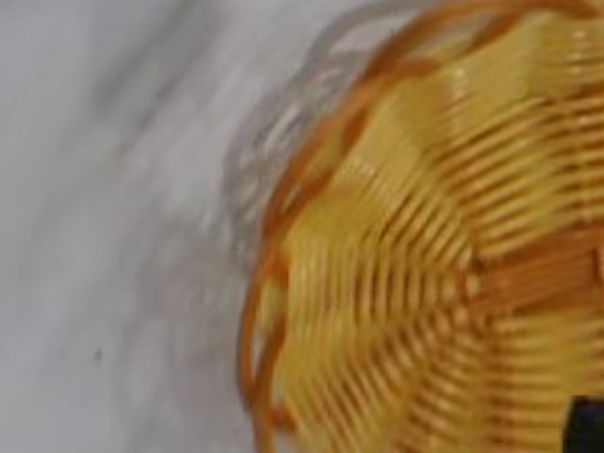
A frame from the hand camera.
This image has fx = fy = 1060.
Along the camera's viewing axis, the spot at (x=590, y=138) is 0.196 m out.
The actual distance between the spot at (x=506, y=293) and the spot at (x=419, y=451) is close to 0.034 m.
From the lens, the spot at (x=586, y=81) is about 0.191 m away.
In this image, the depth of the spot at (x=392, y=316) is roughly 0.198 m.
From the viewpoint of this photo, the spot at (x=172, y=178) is 0.220 m away.
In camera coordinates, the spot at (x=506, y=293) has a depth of 0.203 m.
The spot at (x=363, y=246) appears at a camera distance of 0.193 m.
